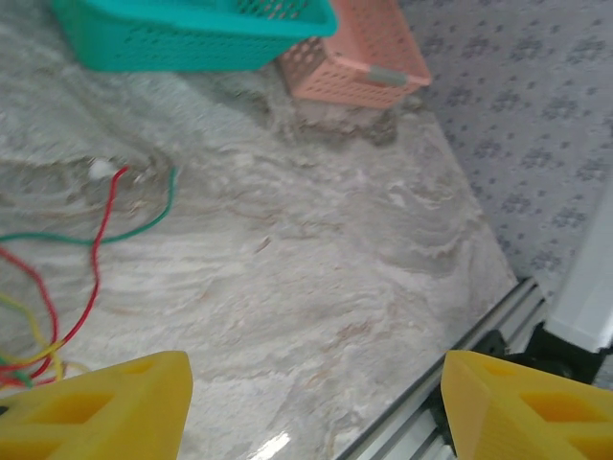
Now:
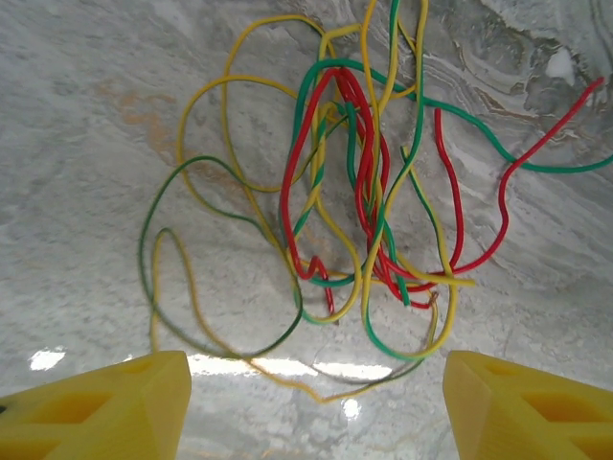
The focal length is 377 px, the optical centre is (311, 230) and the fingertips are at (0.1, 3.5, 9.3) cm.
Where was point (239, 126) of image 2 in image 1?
out of view
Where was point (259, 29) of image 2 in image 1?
out of view
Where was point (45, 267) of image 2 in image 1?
out of view
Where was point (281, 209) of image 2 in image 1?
out of view
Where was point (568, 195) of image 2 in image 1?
[163, 240]
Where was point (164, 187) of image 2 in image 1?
out of view
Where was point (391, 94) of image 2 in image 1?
out of view
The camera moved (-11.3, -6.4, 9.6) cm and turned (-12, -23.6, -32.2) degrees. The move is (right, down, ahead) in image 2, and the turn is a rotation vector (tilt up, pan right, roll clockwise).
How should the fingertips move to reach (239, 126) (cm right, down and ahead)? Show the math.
Same point in image 1: out of view, so can't triangulate
Depth by eye ~ 15.5 cm
Right of the camera = (x - centre x) * depth / focal length = (239 - 311) * 15.5 / 377 = -3.0 cm
Down from the camera = (y - centre y) * depth / focal length = (126 - 230) * 15.5 / 377 = -4.3 cm
From the fingertips = (right, down, depth) - fingertips = (-3.0, -4.3, 15.5) - (0.1, 3.5, 9.3) = (-3.1, -7.8, 6.2) cm
Would closing now pinch that exact spot? no
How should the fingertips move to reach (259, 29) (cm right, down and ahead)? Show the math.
Same point in image 1: out of view, so can't triangulate
Depth by eye ~ 15.3 cm
Right of the camera = (x - centre x) * depth / focal length = (259 - 311) * 15.3 / 377 = -2.1 cm
Down from the camera = (y - centre y) * depth / focal length = (29 - 230) * 15.3 / 377 = -8.2 cm
From the fingertips = (right, down, depth) - fingertips = (-2.1, -8.2, 15.3) - (0.1, 3.5, 9.3) = (-2.2, -11.7, 6.0) cm
Would closing now pinch that exact spot? no
